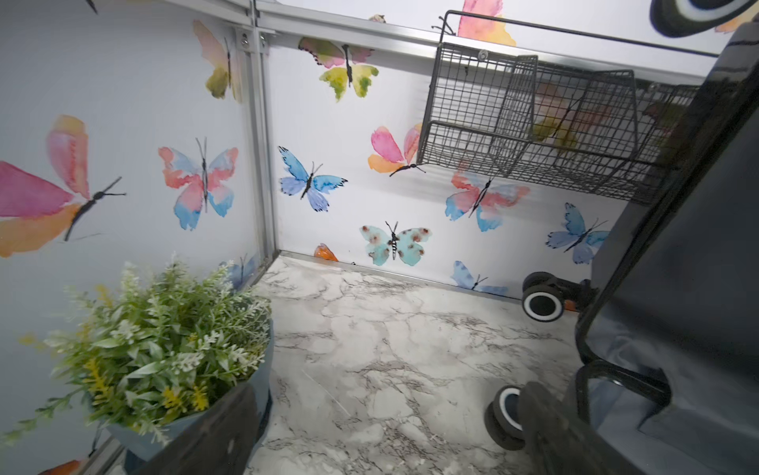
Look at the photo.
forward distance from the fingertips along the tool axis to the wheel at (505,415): 13 centimeters
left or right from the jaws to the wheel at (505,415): right
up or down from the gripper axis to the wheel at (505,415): down
